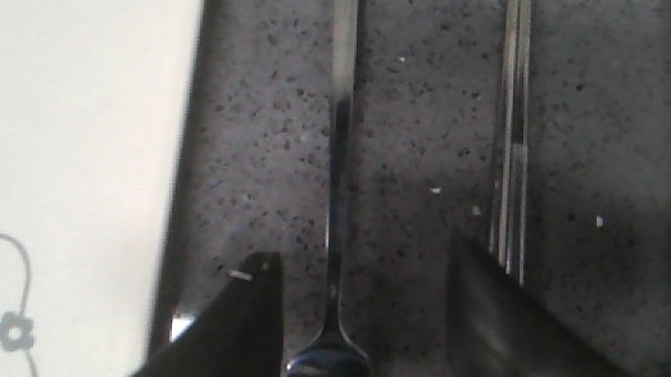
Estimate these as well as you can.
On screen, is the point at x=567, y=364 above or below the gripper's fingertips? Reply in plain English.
The point at x=567, y=364 appears below the gripper's fingertips in the image.
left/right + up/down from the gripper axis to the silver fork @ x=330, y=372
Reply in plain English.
Move the gripper 1.1 cm left and 6.0 cm down.
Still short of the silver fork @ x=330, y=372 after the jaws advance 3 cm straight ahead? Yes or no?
Yes.
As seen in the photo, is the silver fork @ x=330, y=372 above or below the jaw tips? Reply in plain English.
In the photo, the silver fork @ x=330, y=372 is below the jaw tips.
